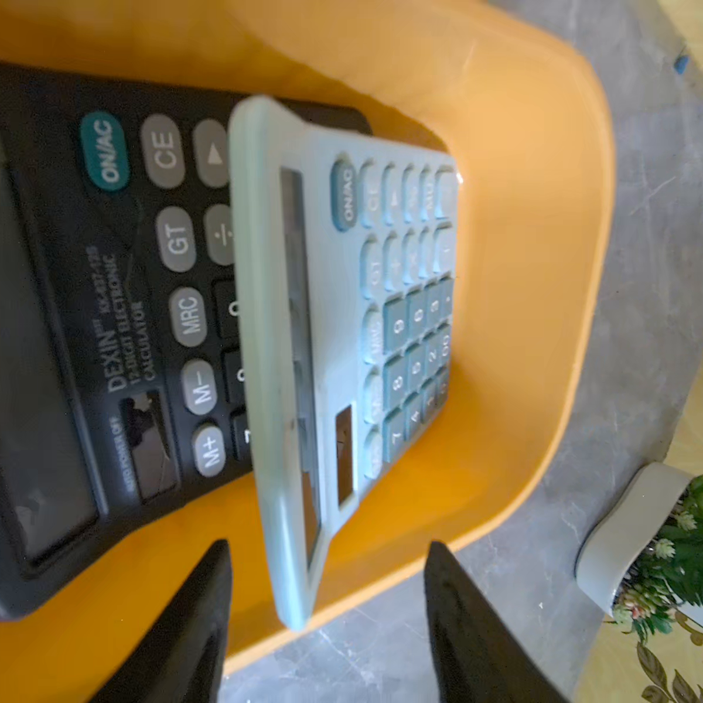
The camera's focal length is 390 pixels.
- end effector lateral offset to the blue calculator located at column 365, row 293: Right by 1.4 centimetres
- jaw alignment to the black calculator located at column 0, row 305: Left by 6.9 centimetres / up by 5.7 centimetres
- TCP to the black calculator located at column 0, row 305 along tool axis: 1.6 centimetres
